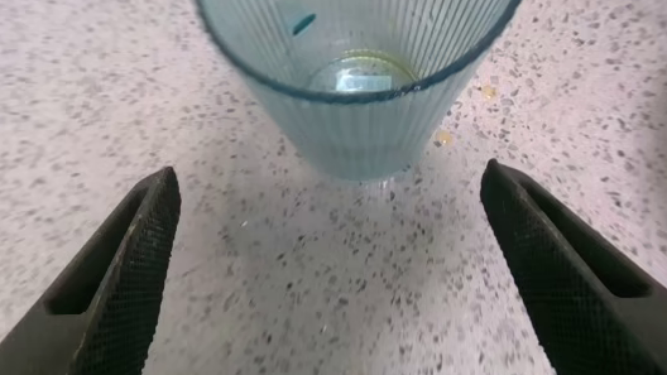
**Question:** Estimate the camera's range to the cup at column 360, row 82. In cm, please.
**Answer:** 20.5 centimetres

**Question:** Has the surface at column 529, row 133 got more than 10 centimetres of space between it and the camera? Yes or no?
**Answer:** yes

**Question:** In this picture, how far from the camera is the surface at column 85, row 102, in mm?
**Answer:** 220 millimetres

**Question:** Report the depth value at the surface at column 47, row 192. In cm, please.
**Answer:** 20.9 centimetres

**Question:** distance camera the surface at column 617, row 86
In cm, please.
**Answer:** 20.0 centimetres

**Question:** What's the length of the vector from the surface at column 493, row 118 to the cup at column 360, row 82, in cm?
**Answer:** 6.5 centimetres

